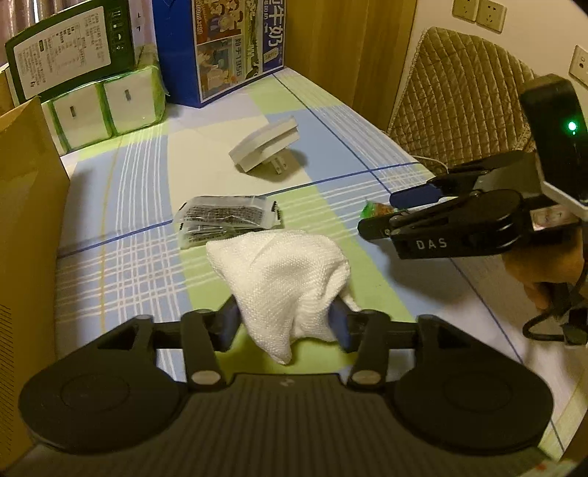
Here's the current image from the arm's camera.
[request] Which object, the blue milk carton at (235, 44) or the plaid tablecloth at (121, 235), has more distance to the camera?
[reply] the blue milk carton
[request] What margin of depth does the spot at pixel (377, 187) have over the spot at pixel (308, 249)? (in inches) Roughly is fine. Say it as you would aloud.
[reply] six inches
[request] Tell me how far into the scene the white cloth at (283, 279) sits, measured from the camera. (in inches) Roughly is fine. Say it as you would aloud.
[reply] six inches
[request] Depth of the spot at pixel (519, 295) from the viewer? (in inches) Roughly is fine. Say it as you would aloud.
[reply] eight inches
